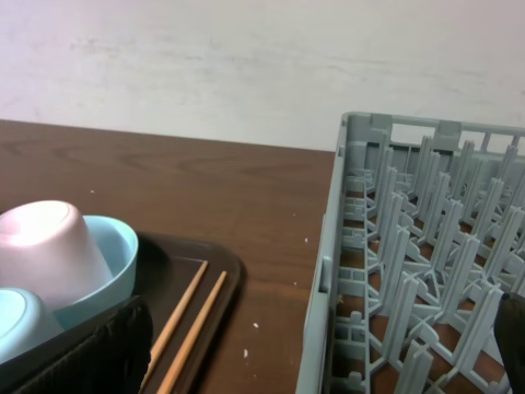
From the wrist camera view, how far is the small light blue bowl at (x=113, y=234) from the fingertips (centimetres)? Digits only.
28.0
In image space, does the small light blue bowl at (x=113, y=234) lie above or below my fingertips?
above
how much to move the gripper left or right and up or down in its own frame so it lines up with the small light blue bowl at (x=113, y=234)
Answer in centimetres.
17.9 to the left, then 9.0 down
